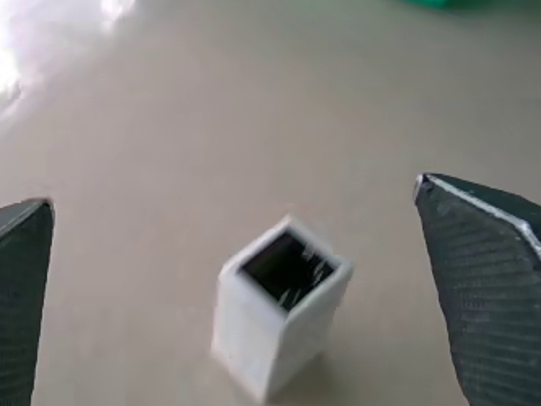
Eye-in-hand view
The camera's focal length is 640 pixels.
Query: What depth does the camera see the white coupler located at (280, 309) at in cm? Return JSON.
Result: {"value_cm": 12}
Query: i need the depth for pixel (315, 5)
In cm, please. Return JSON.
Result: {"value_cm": 23}
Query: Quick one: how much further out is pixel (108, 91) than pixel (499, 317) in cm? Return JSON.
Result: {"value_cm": 11}
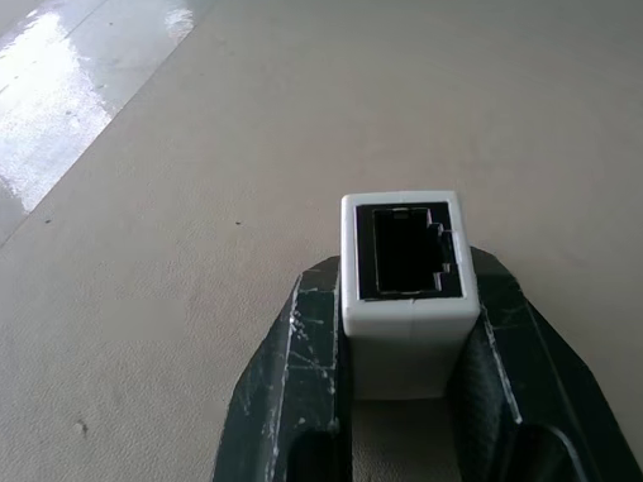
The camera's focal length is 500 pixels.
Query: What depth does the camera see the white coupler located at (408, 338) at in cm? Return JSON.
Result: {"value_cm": 7}
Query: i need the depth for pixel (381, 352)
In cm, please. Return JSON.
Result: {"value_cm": 7}
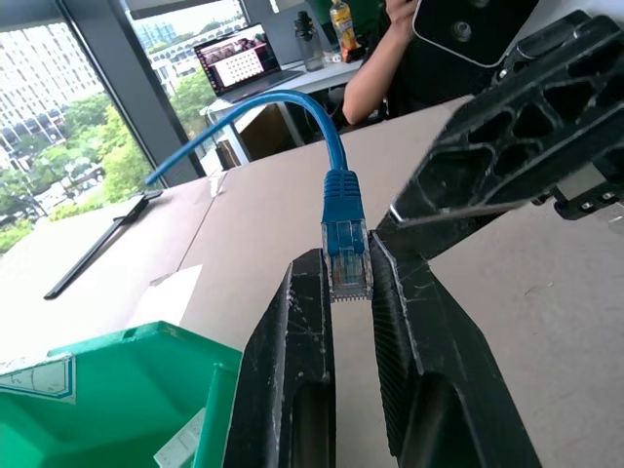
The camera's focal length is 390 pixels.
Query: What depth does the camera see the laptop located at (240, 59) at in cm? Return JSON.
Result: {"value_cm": 161}
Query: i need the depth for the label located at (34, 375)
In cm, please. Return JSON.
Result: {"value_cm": 21}
